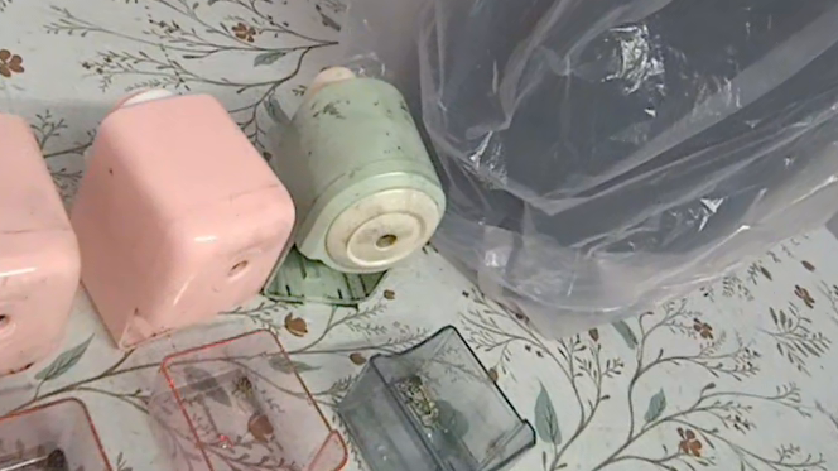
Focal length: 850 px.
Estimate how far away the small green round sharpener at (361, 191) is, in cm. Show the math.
Physical size ≈ 8.4 cm
Edge pixels: (331, 68), (381, 270)
Apparent size = √((381 - 331)² + (270 - 68)²) = 208 px
Distance from the camera = focal length × physical size / apparent size = 850 × 8.4 / 208 = 34.3 cm
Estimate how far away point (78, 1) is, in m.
0.438
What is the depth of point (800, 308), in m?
0.545
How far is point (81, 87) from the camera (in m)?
0.402
